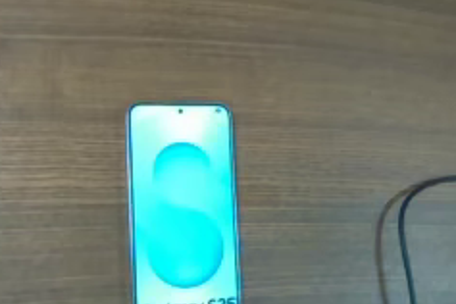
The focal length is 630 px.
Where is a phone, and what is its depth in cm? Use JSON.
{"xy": [181, 137], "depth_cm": 41.3}
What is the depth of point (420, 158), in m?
0.49
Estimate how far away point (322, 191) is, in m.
0.45
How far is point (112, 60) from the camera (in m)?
0.41
